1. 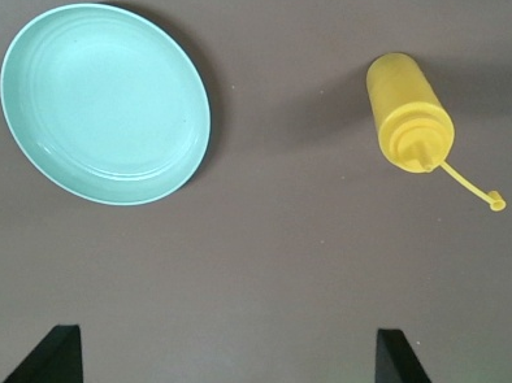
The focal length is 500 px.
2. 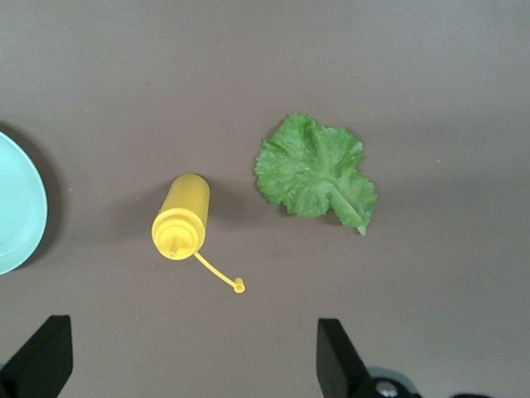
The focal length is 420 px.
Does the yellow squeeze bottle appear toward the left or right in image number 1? Right.
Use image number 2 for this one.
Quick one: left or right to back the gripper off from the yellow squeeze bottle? Right.
